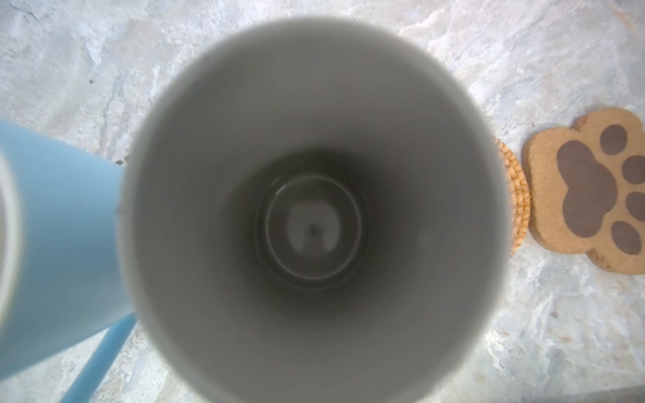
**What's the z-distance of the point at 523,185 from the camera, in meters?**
0.170

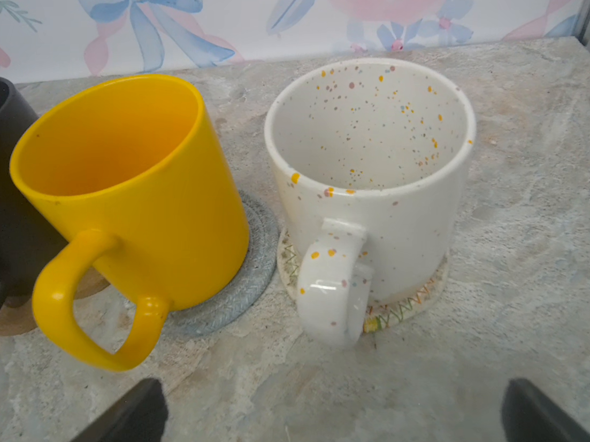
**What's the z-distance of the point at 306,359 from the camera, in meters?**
0.197

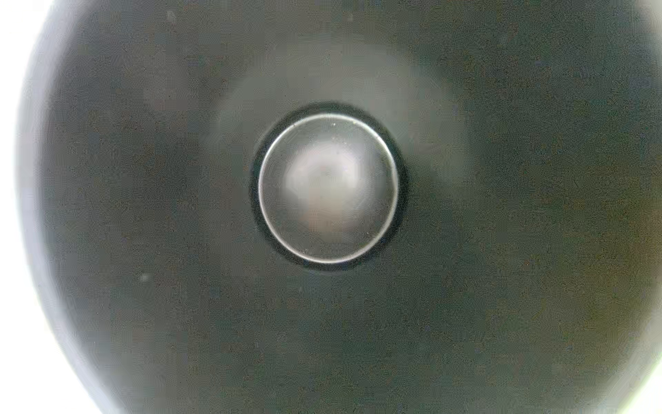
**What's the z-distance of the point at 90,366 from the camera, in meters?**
0.064

